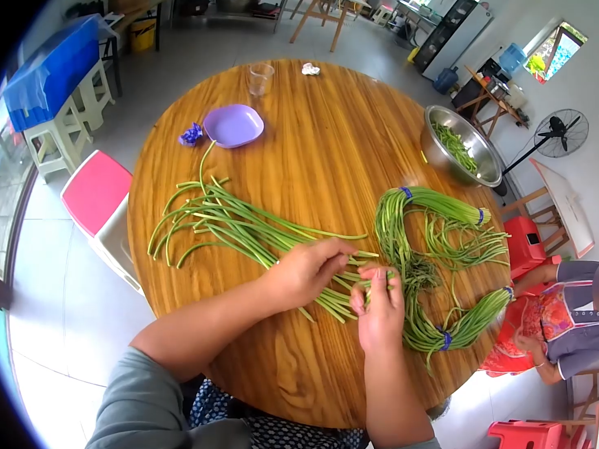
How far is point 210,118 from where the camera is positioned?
1.770 feet

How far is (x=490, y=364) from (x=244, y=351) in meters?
0.915

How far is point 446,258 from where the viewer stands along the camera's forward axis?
1.699ft

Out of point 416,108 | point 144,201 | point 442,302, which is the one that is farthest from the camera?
point 416,108

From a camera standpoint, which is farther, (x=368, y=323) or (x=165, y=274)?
(x=165, y=274)

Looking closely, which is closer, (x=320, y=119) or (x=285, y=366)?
(x=285, y=366)

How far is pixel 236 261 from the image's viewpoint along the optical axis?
0.413m

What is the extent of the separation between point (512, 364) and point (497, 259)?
1.567 feet

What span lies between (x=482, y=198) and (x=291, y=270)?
75.7 centimetres

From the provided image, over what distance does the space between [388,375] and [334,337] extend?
11.6cm

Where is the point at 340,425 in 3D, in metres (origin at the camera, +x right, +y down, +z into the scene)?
(0.046, 0.329, 0.312)

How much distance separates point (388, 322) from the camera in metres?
0.302

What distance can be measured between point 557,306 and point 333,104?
107.8 cm

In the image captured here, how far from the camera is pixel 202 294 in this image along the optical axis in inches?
14.75

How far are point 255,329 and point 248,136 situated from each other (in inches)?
15.39

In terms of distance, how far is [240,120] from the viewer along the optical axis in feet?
1.768

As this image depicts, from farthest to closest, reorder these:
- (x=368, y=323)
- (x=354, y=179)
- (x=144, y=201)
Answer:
1. (x=354, y=179)
2. (x=144, y=201)
3. (x=368, y=323)

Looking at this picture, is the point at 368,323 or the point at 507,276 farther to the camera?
the point at 507,276

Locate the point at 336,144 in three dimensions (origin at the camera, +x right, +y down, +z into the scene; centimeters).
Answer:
(8.7, -20.1, 60.1)

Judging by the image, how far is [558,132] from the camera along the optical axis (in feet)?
4.587

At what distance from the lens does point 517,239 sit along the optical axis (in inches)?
41.12

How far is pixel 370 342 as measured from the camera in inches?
12.43

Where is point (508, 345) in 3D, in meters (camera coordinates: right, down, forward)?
(0.773, 0.483, 0.627)
